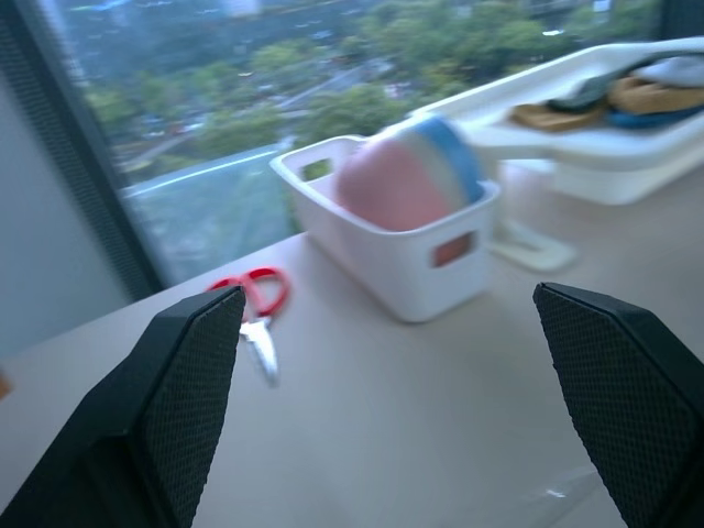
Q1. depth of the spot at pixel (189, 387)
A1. around 69 millimeters

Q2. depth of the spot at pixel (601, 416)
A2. around 76 millimeters

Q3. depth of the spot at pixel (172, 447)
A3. around 64 millimeters

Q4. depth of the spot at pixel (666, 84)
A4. around 373 millimeters

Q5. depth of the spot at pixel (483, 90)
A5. around 437 millimeters

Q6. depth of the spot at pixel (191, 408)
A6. around 70 millimeters

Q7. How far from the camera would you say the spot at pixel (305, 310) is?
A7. around 391 millimeters

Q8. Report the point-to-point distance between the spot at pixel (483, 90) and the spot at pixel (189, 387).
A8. around 447 millimeters

